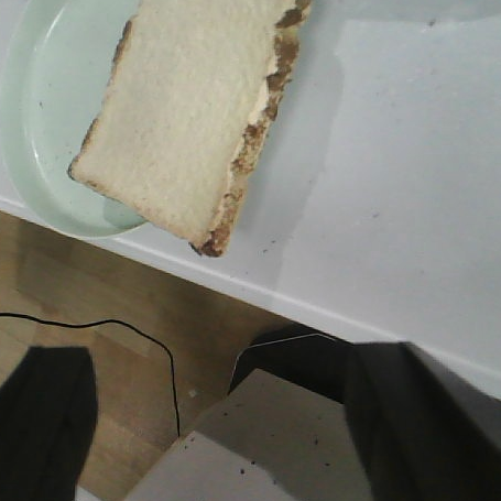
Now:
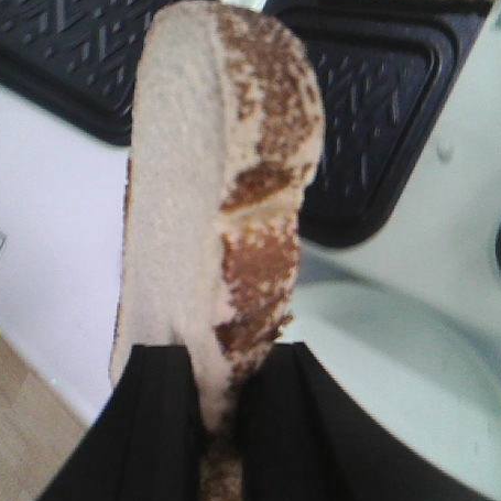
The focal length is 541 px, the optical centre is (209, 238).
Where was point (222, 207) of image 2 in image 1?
moved
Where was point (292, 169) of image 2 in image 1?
moved
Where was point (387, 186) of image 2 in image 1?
out of view
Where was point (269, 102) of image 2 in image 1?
moved
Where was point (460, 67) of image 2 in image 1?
out of view
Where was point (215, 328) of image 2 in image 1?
moved
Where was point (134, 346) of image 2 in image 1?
on the gripper
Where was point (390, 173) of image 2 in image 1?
out of view
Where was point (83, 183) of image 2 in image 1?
out of view
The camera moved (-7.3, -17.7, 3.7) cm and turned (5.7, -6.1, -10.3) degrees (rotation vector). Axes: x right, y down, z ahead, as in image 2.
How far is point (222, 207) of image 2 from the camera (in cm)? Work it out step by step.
In image 1: it moved, so can't triangulate
Depth by eye ≈ 9.8 cm
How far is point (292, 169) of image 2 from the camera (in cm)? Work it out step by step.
In image 1: it moved, so can't triangulate
Depth by eye ≈ 9.8 cm
